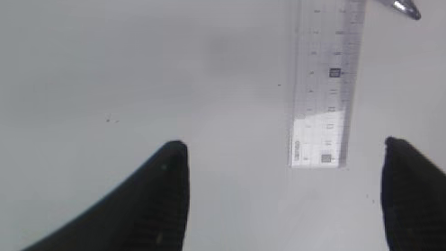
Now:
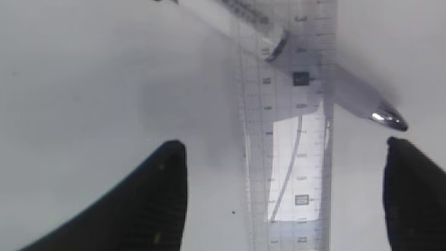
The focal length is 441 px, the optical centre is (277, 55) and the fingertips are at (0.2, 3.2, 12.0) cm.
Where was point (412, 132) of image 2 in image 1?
[423, 23]
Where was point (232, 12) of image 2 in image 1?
out of view
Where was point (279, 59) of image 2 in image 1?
out of view
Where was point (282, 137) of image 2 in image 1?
[326, 15]
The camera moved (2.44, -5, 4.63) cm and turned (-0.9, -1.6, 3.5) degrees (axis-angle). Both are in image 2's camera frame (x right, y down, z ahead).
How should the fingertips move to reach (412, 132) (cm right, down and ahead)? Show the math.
Same point in image 1: (423, 23)
Lens distortion: small
Without the rotation = (423, 23) rotated by (0.9, 1.6, -3.5) degrees = (435, 6)
Parallax in y = 6 − 132 = -126 px
Pixels from centre = 6 − 55 = -49 px
Depth = (focal length × move down − pixels from centre × move ahead) / parallax = (441 × (-5) − (-49) × 4.63) / (-126) = (-2205 − (-226.87)) / (-126) = -1978.13 / (-126) = 15.7 cm
Right of the camera = (x − centre x) × depth / focal length = (412 − 277) × 15.7 / 441 = 4.8 cm
Down from the camera = (y − centre y) × depth / focal length = (132 − 55) × 15.7 / 441 = 2.7 cm
Offset = (right, down, depth) − fingertips = (4.8, 2.7, 15.7) − (0.2, 3.2, 12.0) = (4.6, -0.5, 3.7) cm
Between the fingers? no
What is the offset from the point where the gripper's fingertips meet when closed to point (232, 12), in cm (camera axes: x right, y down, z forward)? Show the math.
Same point in image 1: out of view, so can't triangulate
Estimated depth ≈ 12.6 cm
Right of the camera = (x − centre x) × depth / focal length = (232 − 277) × 12.6 / 441 = -1.3 cm
Down from the camera = (y − centre y) × depth / focal length = (12 − 55) × 12.6 / 441 = -1.2 cm
Offset = (right, down, depth) − fingertips = (-1.3, -1.2, 12.6) − (0.2, 3.2, 12.0) = (-1.5, -4.4, 0.6) cm
Between the fingers? no
